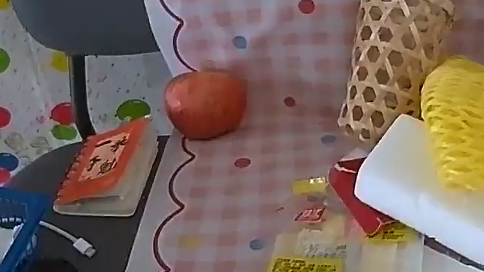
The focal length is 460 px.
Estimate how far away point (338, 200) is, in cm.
33.2
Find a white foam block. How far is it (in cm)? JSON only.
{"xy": [430, 200], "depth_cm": 25.9}
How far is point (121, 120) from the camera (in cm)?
68.0
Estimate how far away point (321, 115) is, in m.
0.487
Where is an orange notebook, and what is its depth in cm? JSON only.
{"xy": [106, 171], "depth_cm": 39.1}
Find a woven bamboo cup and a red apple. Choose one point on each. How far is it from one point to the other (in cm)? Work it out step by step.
Woven bamboo cup: at (393, 59), depth: about 34.1 cm
Red apple: at (206, 103), depth: about 43.9 cm
Offset in the image plane: about 15.4 cm
Depth offset = 43.9 - 34.1 = 9.8 cm
Distance = sqrt(offset in the image plane^2 + depth offset^2) = sqrt(15.4^2 + 9.8^2) = 18.3 cm
